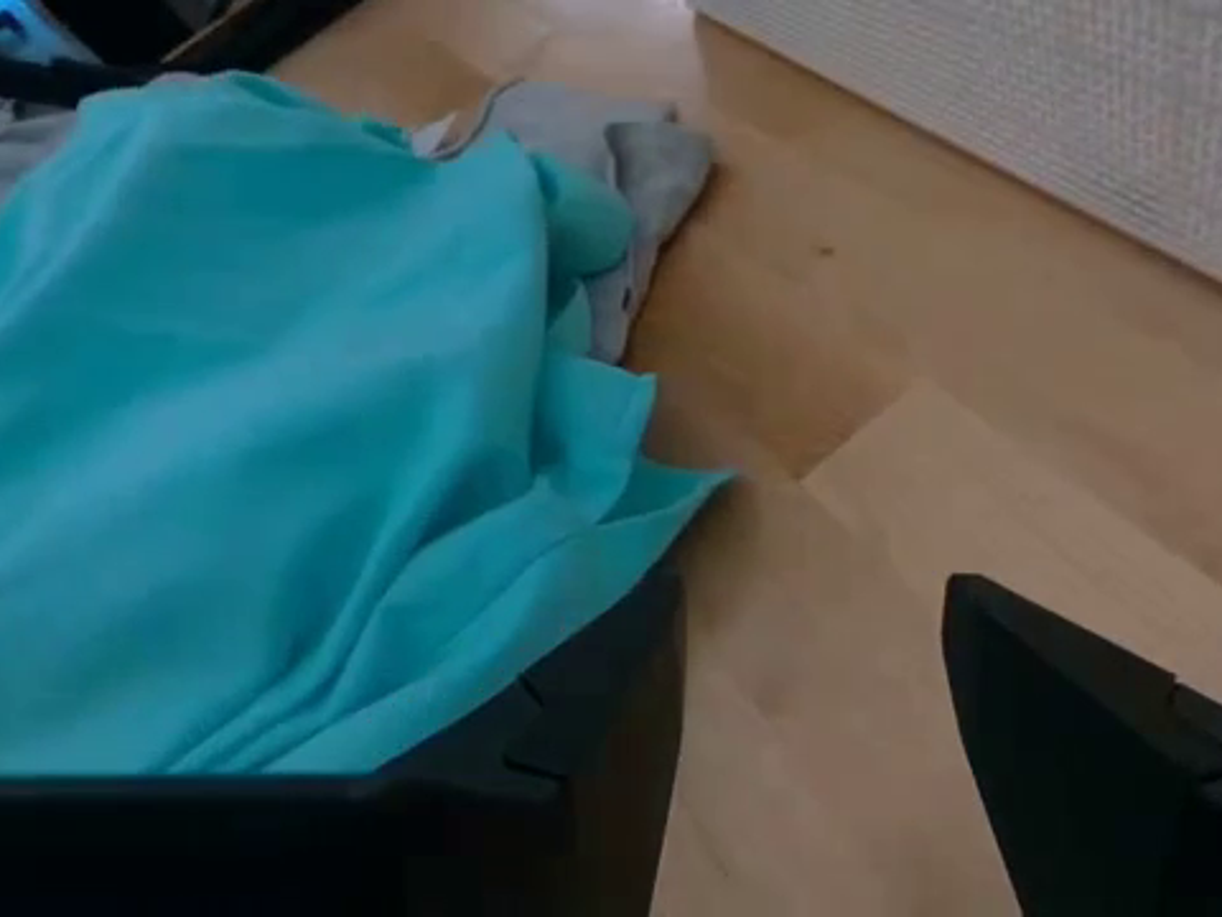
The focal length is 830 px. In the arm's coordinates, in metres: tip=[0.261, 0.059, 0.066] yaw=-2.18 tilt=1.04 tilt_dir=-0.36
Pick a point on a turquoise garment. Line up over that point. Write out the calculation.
Turquoise garment: pixel (288, 492)
Going straight down, the gripper lands at: (937, 766)
Gap right in the picture ≈ -0.121 m
Gap up in the picture ≈ 0.052 m
Picture right, in the arm's axes = (cos(yaw), sin(yaw)) = (cos(-2.18), sin(-2.18)) = (-0.572, -0.820)
Picture up, in the arm's axes = (-sin(yaw), cos(yaw)) = (0.820, -0.572)
Move = gap right × picture right + gap up × picture up = -0.121 × (-0.572, -0.820) + 0.052 × (0.820, -0.572) = (0.112, 0.069) m
Goal = tip + move = (0.261, 0.059) + (0.112, 0.069) = (0.373, 0.128) m
Length of the move = √(0.112² + 0.069²) = 0.132 m
Already lined up (within 0.02 m)? 0.132 ≥ 0.02, so no
